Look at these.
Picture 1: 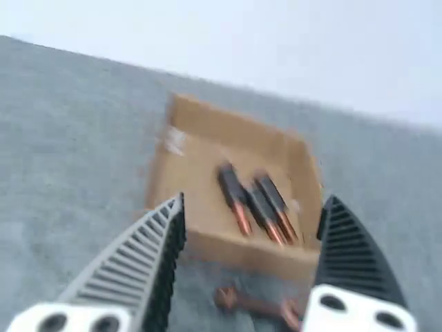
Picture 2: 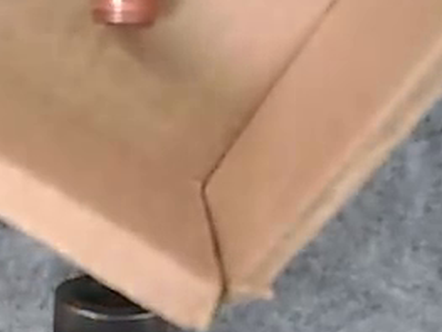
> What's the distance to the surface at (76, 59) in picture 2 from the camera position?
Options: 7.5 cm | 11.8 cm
11.8 cm
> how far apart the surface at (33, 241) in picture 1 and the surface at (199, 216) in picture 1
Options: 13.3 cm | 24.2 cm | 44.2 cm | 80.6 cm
13.3 cm
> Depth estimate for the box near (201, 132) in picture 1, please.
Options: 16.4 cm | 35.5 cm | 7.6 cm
35.5 cm
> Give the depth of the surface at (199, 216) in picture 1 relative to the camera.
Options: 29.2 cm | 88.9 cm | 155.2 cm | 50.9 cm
29.2 cm
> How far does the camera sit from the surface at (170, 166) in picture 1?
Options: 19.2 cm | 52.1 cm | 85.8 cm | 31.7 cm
31.7 cm
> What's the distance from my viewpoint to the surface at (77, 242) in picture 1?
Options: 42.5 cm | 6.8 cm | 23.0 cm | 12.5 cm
23.0 cm
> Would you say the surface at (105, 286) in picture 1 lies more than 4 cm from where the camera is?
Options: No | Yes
Yes
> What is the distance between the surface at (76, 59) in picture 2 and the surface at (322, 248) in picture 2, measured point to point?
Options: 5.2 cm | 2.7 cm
5.2 cm
